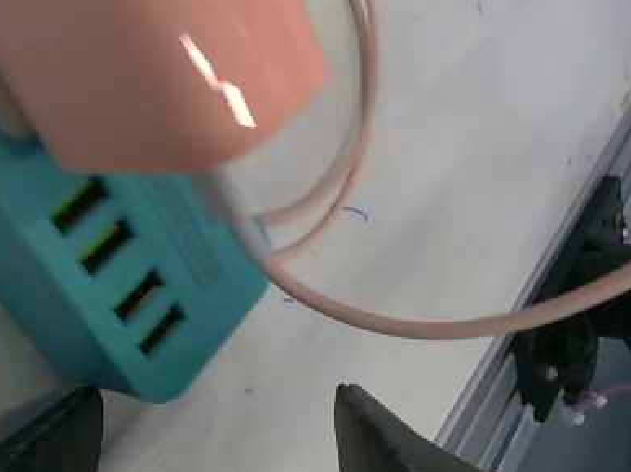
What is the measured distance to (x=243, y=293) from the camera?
0.14 m

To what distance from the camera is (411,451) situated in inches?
4.05

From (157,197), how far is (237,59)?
0.06m

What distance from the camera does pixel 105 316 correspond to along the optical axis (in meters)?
0.11

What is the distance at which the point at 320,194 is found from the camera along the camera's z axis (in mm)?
211

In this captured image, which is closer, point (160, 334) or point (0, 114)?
point (0, 114)

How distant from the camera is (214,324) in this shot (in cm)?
13.4

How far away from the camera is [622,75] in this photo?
52.3 cm

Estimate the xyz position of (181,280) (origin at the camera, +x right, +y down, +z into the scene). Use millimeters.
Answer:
(-27, 9, 127)

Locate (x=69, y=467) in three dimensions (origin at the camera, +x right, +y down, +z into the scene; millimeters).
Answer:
(-45, 43, 110)

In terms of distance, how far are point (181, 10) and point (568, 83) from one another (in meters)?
0.40

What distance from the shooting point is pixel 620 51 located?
51.6 cm

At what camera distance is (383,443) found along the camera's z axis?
0.351 ft

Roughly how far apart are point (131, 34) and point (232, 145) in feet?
0.05

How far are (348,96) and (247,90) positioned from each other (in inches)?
6.04

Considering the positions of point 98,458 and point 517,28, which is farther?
point 517,28

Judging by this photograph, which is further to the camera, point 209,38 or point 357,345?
point 357,345

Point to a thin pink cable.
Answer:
(380, 326)
